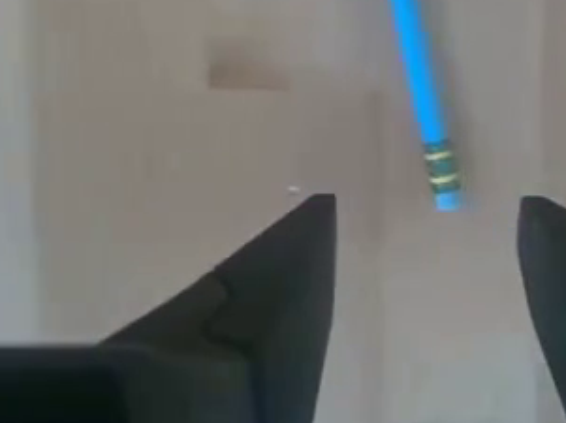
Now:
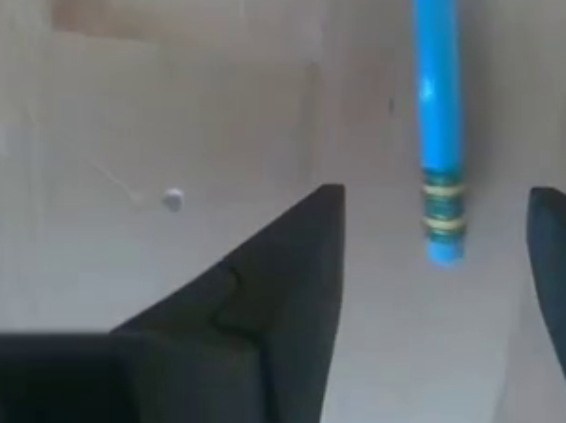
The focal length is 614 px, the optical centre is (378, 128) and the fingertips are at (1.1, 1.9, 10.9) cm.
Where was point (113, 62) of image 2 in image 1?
[248, 104]
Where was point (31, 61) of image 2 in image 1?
[197, 108]
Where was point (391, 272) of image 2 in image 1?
[413, 224]
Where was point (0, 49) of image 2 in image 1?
[178, 102]
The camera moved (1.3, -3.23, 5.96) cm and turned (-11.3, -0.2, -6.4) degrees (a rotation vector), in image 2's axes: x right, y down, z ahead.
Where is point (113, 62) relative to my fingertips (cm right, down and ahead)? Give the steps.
Same point in image 1: (248, 104)
Lens distortion: small
With the camera's turn undone = (248, 104) rotated by (11.3, 0.2, 6.4) degrees = (257, -34)
Disparity in x = 257 - 113 = 144 px
Pixels from centre = 257 - 378 = -121 px
Depth = (focal length * move right - pixels from centre * move ahead) / disparity = (614 * 1.3 - (-121) * 5.96) / 144 = (798.2 - (-721.16)) / 144 = 1519.36 / 144 = 10.6 cm
Right of the camera = (x - centre x) * depth / focal length = (113 - 378) * 10.6 / 614 = -4.6 cm
Down from the camera = (y - centre y) * depth / focal length = (62 - 128) * 10.6 / 614 = -1.1 cm
Offset = (right, down, depth) - fingertips = (-4.6, -1.1, 10.6) - (1.1, 1.9, 10.9) = (-5.7, -3.0, -0.3) cm
Is that point where the fingertips would close? no
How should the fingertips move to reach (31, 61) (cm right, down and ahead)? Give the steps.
Same point in image 1: (197, 108)
Lens distortion: small
With the camera's turn undone = (197, 108) rotated by (11.3, 0.2, 6.4) degrees = (204, -36)
Disparity in x = 204 - 31 = 173 px
Pixels from centre = 204 - 378 = -174 px
Depth = (focal length * move right - pixels from centre * move ahead) / disparity = (614 * 1.3 - (-174) * 5.96) / 173 = (798.2 - (-1037.04)) / 173 = 1835.24 / 173 = 10.6 cm
Right of the camera = (x - centre x) * depth / focal length = (31 - 378) * 10.6 / 614 = -6.0 cm
Down from the camera = (y - centre y) * depth / focal length = (61 - 128) * 10.6 / 614 = -1.2 cm
Offset = (right, down, depth) - fingertips = (-6.0, -1.2, 10.6) - (1.1, 1.9, 10.9) = (-7.1, -3.1, -0.3) cm
Is that point where the fingertips would close? no
